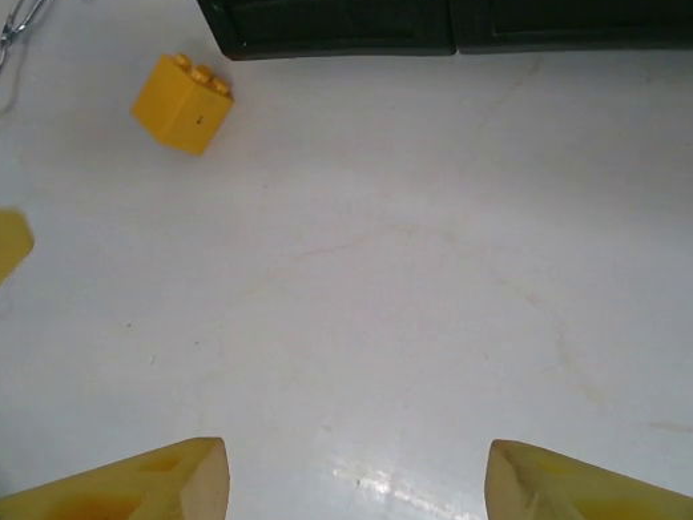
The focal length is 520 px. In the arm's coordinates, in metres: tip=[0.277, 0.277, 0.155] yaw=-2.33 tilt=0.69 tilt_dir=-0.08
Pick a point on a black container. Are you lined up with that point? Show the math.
Black container: at (260, 19)
Spot straight below the gripper: (511, 374)
Error right in the image ≈ -0.101 m
Error up in the image ≈ 0.158 m
Image right, in the arm's axes = (cos(yaw), sin(yaw)) = (cos(-2.33), sin(-2.33)) = (-0.688, -0.725)
Image up, in the arm's axes = (-sin(yaw), cos(yaw)) = (0.725, -0.688)
Move = error right × image right + error up × image up = -0.101 × (-0.688, -0.725) + 0.158 × (0.725, -0.688) = (0.184, -0.035) m
New position = tip + move = (0.277, 0.277) + (0.184, -0.035) = (0.461, 0.242) m
Length of the move = √(0.184² + (-0.035)²) = 0.187 m
Lined up (within 0.02 m)? 0.187 ≥ 0.02, so no
